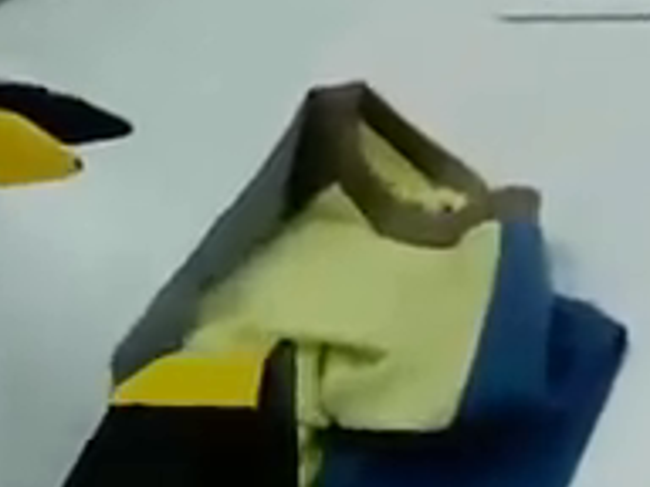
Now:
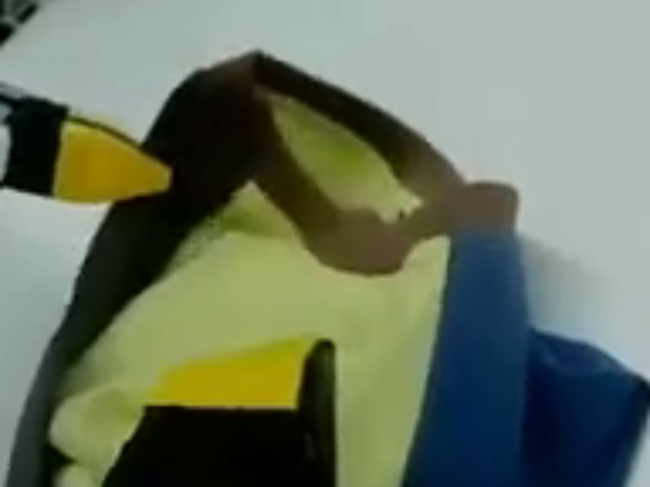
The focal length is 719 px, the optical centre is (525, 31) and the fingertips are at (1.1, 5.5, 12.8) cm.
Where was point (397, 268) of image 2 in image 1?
[457, 243]
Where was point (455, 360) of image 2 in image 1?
[503, 304]
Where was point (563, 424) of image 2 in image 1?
[572, 356]
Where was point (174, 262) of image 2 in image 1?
[277, 235]
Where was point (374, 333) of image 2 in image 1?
[435, 288]
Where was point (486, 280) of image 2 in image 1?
[522, 254]
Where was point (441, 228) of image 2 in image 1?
[490, 216]
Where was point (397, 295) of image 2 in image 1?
[459, 261]
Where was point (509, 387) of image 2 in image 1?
[537, 327]
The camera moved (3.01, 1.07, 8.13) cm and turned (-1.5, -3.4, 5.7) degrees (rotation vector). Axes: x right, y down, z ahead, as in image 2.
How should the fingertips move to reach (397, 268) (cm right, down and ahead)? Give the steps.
Match in image 1: (457, 243)
Lens distortion: noticeable, but triangulation still works here
With the camera's turn undone = (457, 243) rotated by (1.5, 3.4, -5.7) degrees = (520, 226)
Disparity in x = 520 − 397 = 123 px
Pixels from centre = 520 − 525 = -5 px
Depth = (focal length × move right − pixels from centre × move ahead) ÷ disparity = (719 × 3.01 − (-5) × 8.13) ÷ 123 = (2164.19 − (-40.65)) ÷ 123 = 2204.84 ÷ 123 = 17.9 cm
Right of the camera ≈ -3.3 cm
Down from the camera ≈ 6.2 cm
From the fingertips = (right, down, depth) − fingertips = (-3.3, 6.2, 17.9) − (1.1, 5.5, 12.8) = (-4.4, 0.7, 5.1) cm
Between the fingers? no
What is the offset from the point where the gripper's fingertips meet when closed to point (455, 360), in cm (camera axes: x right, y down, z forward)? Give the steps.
Match in image 1: (503, 304)
Lens distortion: noticeable, but triangulation still works here
With the camera's turn undone = (503, 304) rotated by (1.5, 3.4, -5.7) degrees = (572, 282)
Disparity in x = 572 − 455 = 117 px
Pixels from centre = 572 − 525 = 47 px
Depth = (focal length × move right − pixels from centre × move ahead) ÷ disparity = (719 × 3.01 − 47 × 8.13) ÷ 117 = (2164.19 − 382.11) ÷ 117 = 1782.08 ÷ 117 = 15.2 cm
Right of the camera ≈ -1.6 cm
Down from the camera ≈ 7.6 cm
From the fingertips = (right, down, depth) − fingertips = (-1.6, 7.6, 15.2) − (1.1, 5.5, 12.8) = (-2.7, 2.1, 2.4) cm
Between the fingers? no
